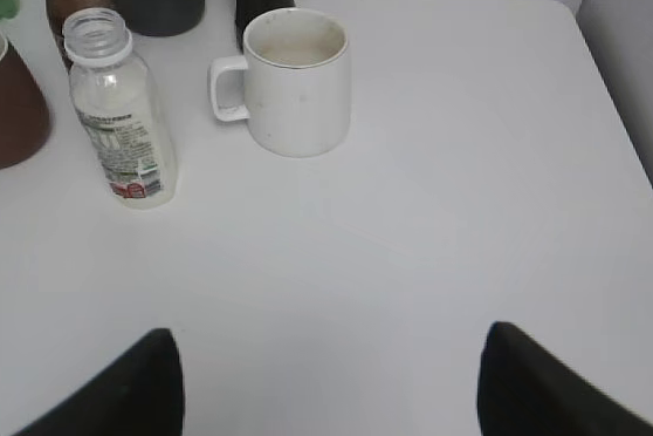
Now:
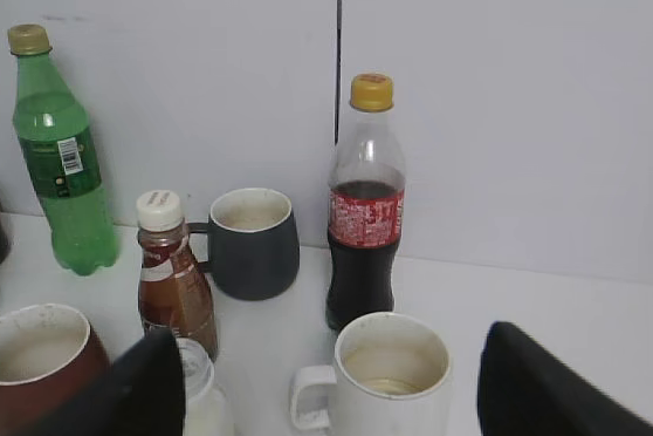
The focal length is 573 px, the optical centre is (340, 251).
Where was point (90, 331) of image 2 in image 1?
[8, 45]
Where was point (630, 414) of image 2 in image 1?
on the gripper
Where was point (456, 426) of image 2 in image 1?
[361, 113]
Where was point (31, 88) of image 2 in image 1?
out of view
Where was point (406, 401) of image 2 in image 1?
[310, 69]
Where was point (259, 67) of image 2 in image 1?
out of view
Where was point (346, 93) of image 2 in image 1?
out of view
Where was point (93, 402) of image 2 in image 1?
on the gripper
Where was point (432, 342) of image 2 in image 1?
[331, 30]
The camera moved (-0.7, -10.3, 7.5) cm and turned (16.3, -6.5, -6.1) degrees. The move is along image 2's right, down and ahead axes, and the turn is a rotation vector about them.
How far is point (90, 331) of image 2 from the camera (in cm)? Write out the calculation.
Match in image 1: (8, 45)
Lens distortion: small
Without the rotation = (8, 45) rotated by (-16.3, 6.5, 6.1) degrees = (120, 196)
Parallax in y = 196 - 331 = -135 px
Pixels from centre = 196 - 251 = -55 px
Depth = (focal length × move down - pixels from centre × move ahead) / parallax = (573 × (-10.3) - (-55) × 7.5) / (-135) = (-5901.9 - (-412.5)) / (-135) = -5489.4 / (-135) = 40.7 cm
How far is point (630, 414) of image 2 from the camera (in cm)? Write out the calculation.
Match in image 1: it moves with the camera, so can't triangulate
Depth ≈ 8.6 cm
